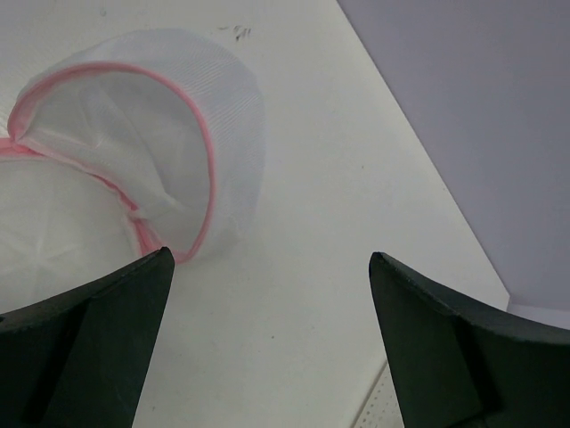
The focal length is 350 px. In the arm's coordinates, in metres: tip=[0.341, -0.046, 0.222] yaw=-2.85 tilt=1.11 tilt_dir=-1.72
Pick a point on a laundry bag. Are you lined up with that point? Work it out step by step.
Laundry bag: pixel (153, 111)
Going straight down, the gripper lands at: (126, 245)
Offset right in the image ≈ 0.016 m
Offset up in the image ≈ 0.124 m
Image right, in the arm's axes = (cos(yaw), sin(yaw)) = (cos(-2.85), sin(-2.85)) = (-0.958, -0.287)
Image up, in the arm's axes = (-sin(yaw), cos(yaw)) = (0.287, -0.958)
Move = offset right * image right + offset up * image up = 0.016 * (-0.958, -0.287) + 0.124 * (0.287, -0.958) = (0.020, -0.123) m
Target = tip + move = (0.341, -0.046) + (0.020, -0.123) = (0.361, -0.169) m
Distance to move = sqrt(0.020^2 + (-0.123)^2) = 0.125 m
Lined up (within 0.02 m)? 0.125 >= 0.02, so no
